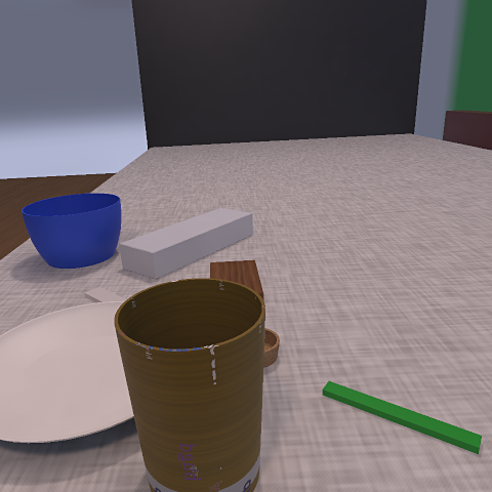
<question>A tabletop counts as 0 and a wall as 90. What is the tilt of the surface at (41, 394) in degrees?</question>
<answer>0°</answer>
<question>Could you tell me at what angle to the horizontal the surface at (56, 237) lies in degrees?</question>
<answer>82°</answer>
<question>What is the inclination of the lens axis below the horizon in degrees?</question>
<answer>20°</answer>
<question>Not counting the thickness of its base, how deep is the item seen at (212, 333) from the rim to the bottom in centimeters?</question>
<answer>8 cm</answer>
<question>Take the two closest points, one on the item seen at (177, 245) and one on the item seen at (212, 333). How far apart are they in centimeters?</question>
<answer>20 cm</answer>
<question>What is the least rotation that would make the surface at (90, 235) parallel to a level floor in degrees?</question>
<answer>81°</answer>
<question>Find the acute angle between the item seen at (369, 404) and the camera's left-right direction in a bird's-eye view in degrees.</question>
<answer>33°</answer>
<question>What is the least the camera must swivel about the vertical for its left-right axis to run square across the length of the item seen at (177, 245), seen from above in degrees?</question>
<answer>37°</answer>
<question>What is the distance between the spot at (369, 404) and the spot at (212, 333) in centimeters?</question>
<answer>10 cm</answer>
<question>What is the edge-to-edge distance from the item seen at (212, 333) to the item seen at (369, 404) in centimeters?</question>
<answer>5 cm</answer>
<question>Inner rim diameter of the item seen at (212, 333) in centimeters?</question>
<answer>6 cm</answer>
